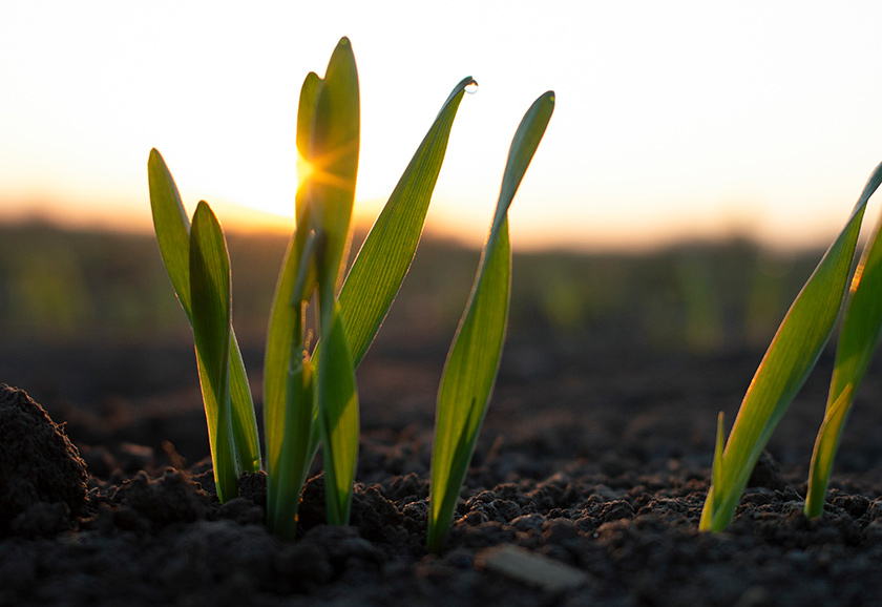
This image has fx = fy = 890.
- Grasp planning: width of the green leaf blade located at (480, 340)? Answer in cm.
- 0.8 centimetres
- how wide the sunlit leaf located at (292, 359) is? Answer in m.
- 0.007 metres
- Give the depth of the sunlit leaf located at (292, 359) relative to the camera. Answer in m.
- 0.155 metres
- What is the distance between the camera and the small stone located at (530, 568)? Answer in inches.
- 5.7 inches
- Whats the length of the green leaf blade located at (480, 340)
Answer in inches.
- 3.3 inches
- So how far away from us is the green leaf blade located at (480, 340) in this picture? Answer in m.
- 0.162 metres
